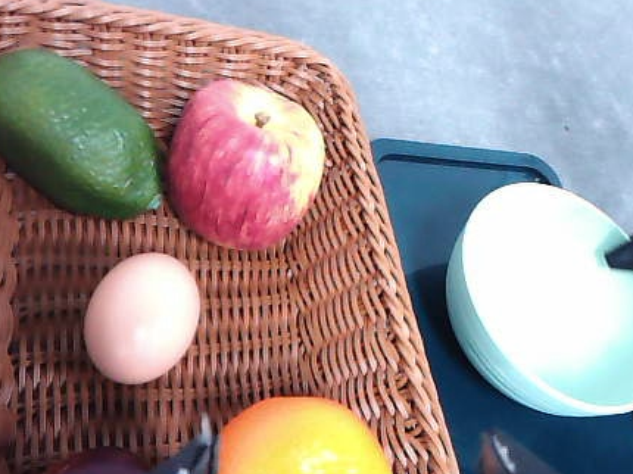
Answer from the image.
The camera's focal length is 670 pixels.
For the red apple @ x=246, y=149, the width is 67 mm.
The red apple @ x=246, y=149 sits 287 mm from the camera.
The green avocado appears at a camera distance of 276 mm.
